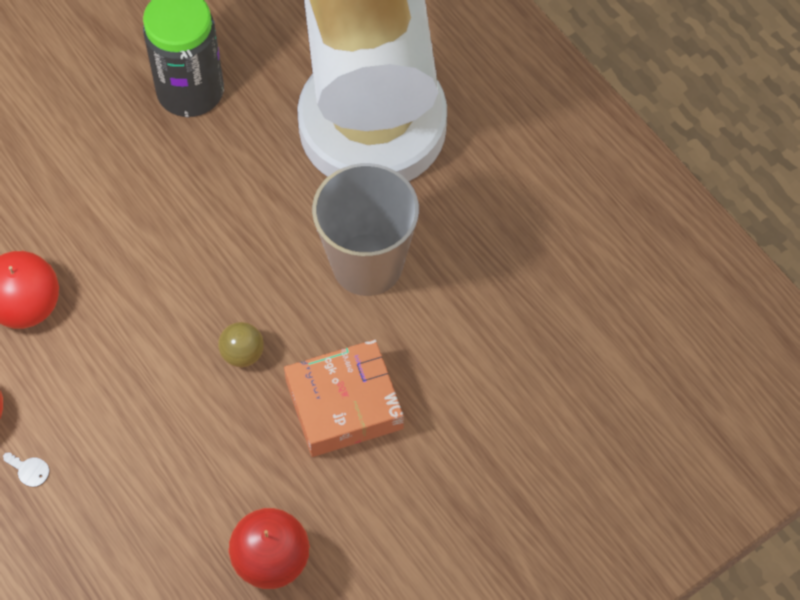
- The key at pixel (x=29, y=470) — depth?
1: 0.77 meters
2: 0.35 meters
3: 3.60 meters
4: 1.66 meters
- 4
- What is the depth value of the spot at (x=334, y=234)?
1: 7.40 meters
2: 15.31 meters
3: 1.73 meters
4: 3.58 meters
- 3
- Quick one: depth of the ball at pixel (x=241, y=344)?
1: 1.67 meters
2: 2.61 meters
3: 6.34 meters
4: 4.07 meters
- 1
- does the box at pixel (x=344, y=398) sit further than 3 meters away from the lens
1: Yes
2: No
- 2
- How far does the jar at pixel (x=183, y=56) lie from the point of view of this shot?
1: 1.73 meters
2: 0.50 meters
3: 1.14 meters
4: 0.76 meters
- 1
- what depth is the spot at (x=558, y=318) at
1: 0.39 meters
2: 0.19 meters
3: 0.82 meters
4: 1.73 meters
- 4
- Next, the distance between the box at pixel (x=344, y=398) and the jar at pixel (x=183, y=56).
1: 0.22 meters
2: 0.34 meters
- 2
- If I'm looking through this camera, how far away is the spot at (x=202, y=21)?
1: 1.12 meters
2: 1.72 meters
- 2
